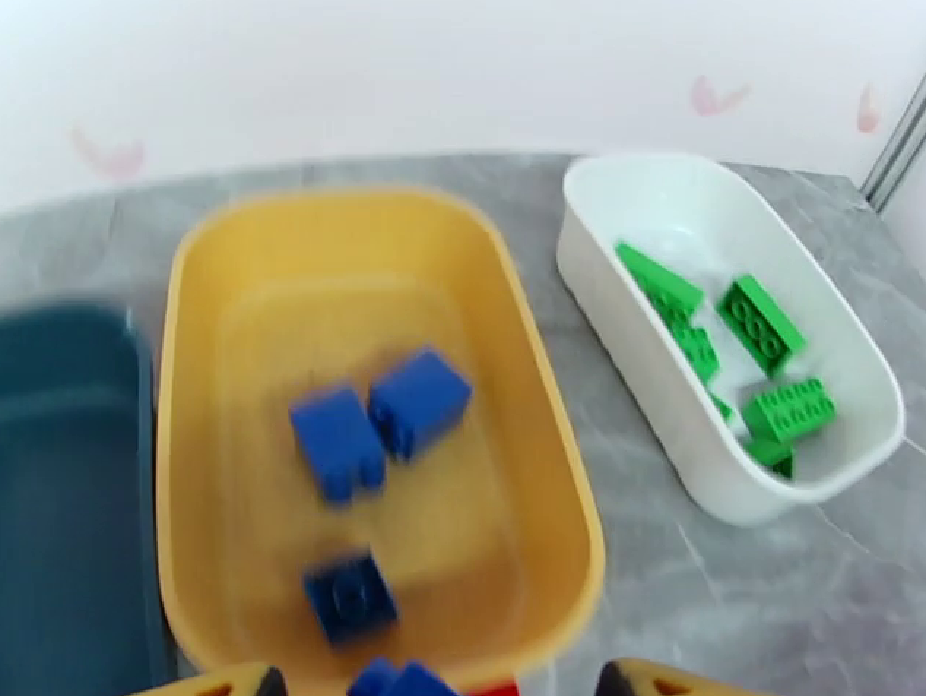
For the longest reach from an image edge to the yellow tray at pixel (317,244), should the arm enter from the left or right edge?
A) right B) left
A) right
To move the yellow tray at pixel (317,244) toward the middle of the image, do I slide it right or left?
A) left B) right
B) right
